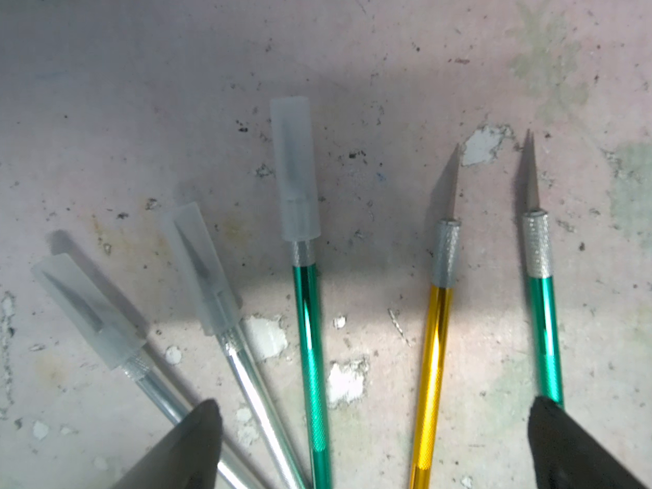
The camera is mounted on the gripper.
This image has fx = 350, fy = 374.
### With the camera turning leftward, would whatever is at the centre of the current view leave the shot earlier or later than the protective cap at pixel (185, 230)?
Earlier.

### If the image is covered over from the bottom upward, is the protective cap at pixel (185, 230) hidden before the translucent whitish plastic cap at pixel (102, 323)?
No.

